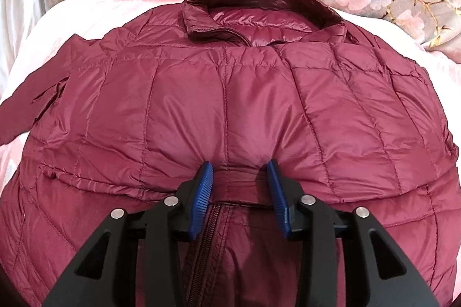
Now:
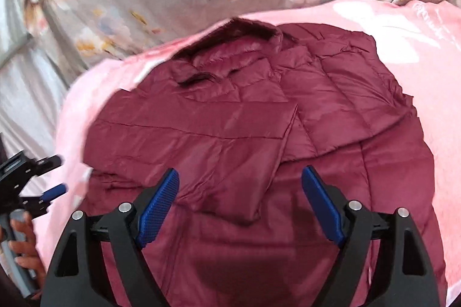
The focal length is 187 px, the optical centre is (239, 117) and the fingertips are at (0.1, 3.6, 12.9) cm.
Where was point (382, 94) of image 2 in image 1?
[440, 137]
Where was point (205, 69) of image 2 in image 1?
[232, 29]
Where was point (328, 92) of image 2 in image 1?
[402, 116]
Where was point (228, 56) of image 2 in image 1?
[264, 24]
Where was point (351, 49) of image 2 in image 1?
[418, 76]
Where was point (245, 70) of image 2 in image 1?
[301, 48]
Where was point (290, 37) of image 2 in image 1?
[348, 35]
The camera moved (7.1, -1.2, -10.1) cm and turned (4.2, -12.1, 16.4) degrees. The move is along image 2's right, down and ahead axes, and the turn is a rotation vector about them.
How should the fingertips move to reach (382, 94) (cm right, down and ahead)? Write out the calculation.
Match in image 1: (440, 137)
Lens distortion: too large to triangulate
Depth ~ 16.4 cm
Right of the camera ~ 16.2 cm
Down from the camera ~ -2.6 cm
From the fingertips = (right, down, depth) - fingertips = (16.2, -2.6, 16.4) - (0.1, 3.6, 12.9) = (16.1, -6.2, 3.5) cm
If I closed now, would that point be between the fingertips? no
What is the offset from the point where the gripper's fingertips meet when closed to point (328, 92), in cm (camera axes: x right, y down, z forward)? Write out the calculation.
Match in image 1: (402, 116)
Lens distortion: too large to triangulate
Depth ~ 19.1 cm
Right of the camera ~ 10.0 cm
Down from the camera ~ -2.7 cm
From the fingertips = (right, down, depth) - fingertips = (10.0, -2.7, 19.1) - (0.1, 3.6, 12.9) = (9.9, -6.3, 6.2) cm
If I closed now, would that point be between the fingertips? no
